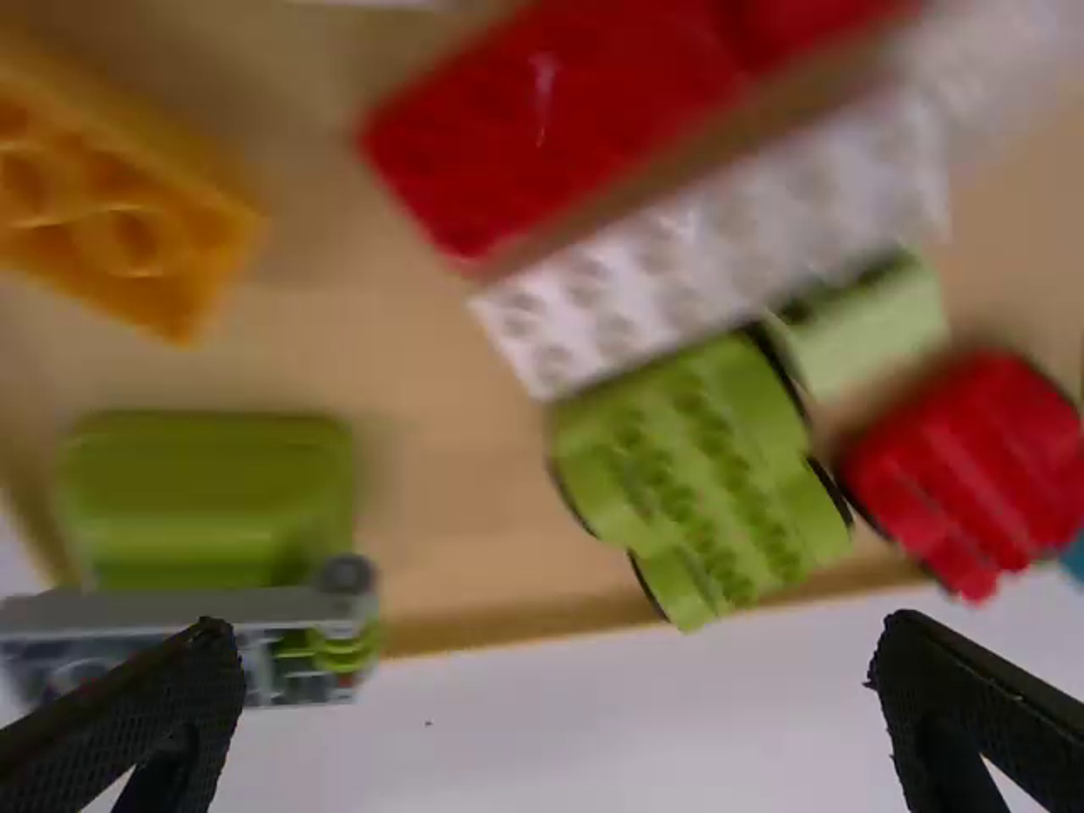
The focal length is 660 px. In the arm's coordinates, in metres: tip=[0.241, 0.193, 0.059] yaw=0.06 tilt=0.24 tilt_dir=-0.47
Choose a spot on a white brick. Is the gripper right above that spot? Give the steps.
White brick: pixel (680, 256)
Going straight down, the gripper lands at: (486, 366)
Error right in the picture ≈ 0.040 m
Error up in the picture ≈ 0.033 m
Picture right, in the arm's axes = (cos(yaw), sin(yaw)) = (cos(0.06), sin(0.06)) = (0.998, 0.060)
Picture up, in the arm's axes = (-sin(yaw), cos(yaw)) = (-0.060, 0.998)
Move = error right · picture right + error up · picture up = 0.040 · (0.998, 0.060) + 0.033 · (-0.060, 0.998) = (0.038, 0.035) m
New position = tip + move = (0.241, 0.193) + (0.038, 0.035) = (0.279, 0.228) m
Distance to move = √(0.038² + 0.035²) = 0.052 m
Lined up (within 0.02 m)? 0.052 ≥ 0.02, so no
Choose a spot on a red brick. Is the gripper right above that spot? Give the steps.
Red brick: pixel (559, 110)
Going straight down, the gripper lands at: (486, 366)
Error right in the picture ≈ 0.015 m
Error up in the picture ≈ 0.061 m
Picture right, in the arm's axes = (cos(yaw), sin(yaw)) = (cos(0.06), sin(0.06)) = (0.998, 0.060)
Picture up, in the arm's axes = (-sin(yaw), cos(yaw)) = (-0.060, 0.998)
Move = error right · picture right + error up · picture up = 0.015 · (0.998, 0.060) + 0.061 · (-0.060, 0.998) = (0.011, 0.062) m
New position = tip + move = (0.241, 0.193) + (0.011, 0.062) = (0.252, 0.255) m
Distance to move = √(0.011² + 0.062²) = 0.063 m
Lined up (within 0.02 m)? 0.063 ≥ 0.02, so no
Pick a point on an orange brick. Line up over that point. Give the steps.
Orange brick: pixel (117, 193)
Going straight down, the gripper lands at: (486, 366)
Error right in the picture ≈ -0.062 m
Error up in the picture ≈ 0.052 m
Picture right, in the arm's axes = (cos(yaw), sin(yaw)) = (cos(0.06), sin(0.06)) = (0.998, 0.060)
Picture up, in the arm's axes = (-sin(yaw), cos(yaw)) = (-0.060, 0.998)
Move = error right · picture right + error up · picture up = -0.062 · (0.998, 0.060) + 0.052 · (-0.060, 0.998) = (-0.065, 0.048) m
New position = tip + move = (0.241, 0.193) + (-0.065, 0.048) = (0.176, 0.241) m
Distance to move = √((-0.065)² + 0.048²) = 0.081 m
Lined up before moving (within 0.02 m)? 0.081 ≥ 0.02, so no
